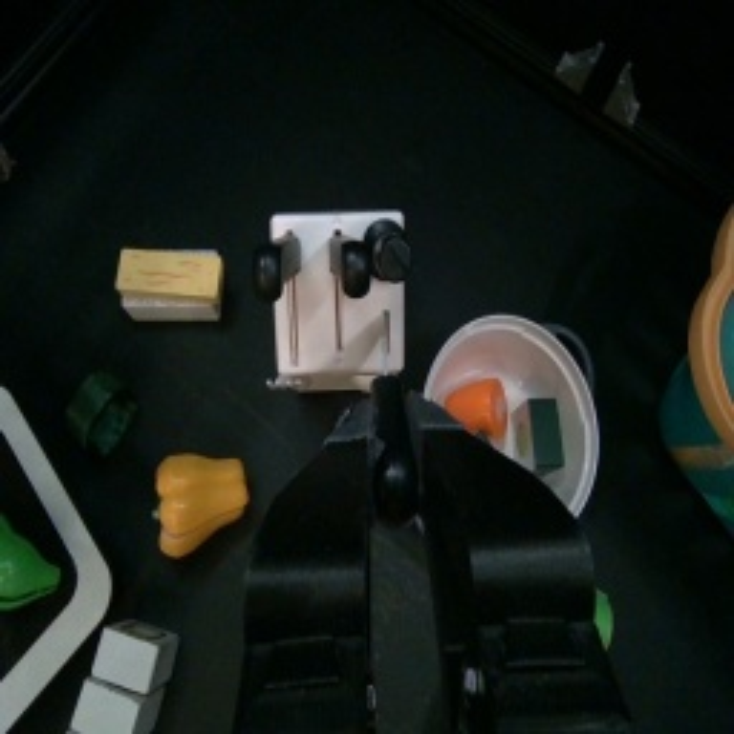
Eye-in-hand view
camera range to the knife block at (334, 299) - 23.5 cm.
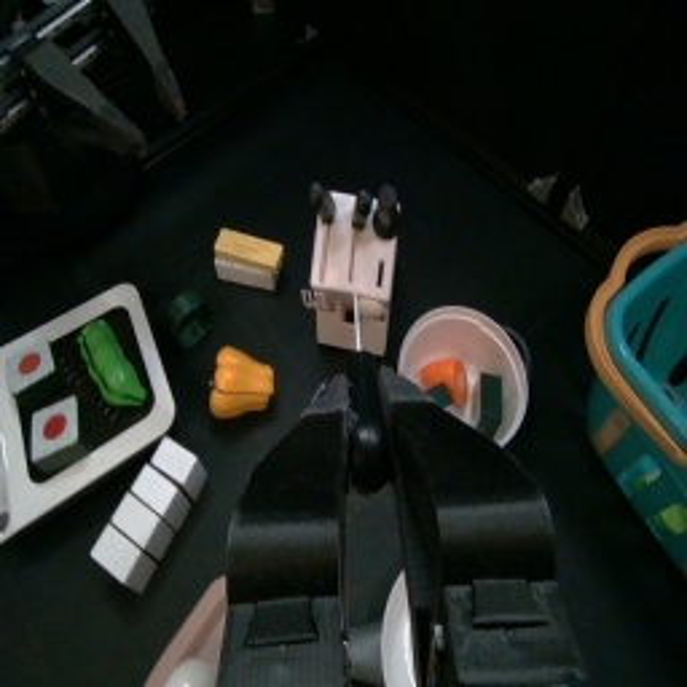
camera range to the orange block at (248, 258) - 45.6 cm.
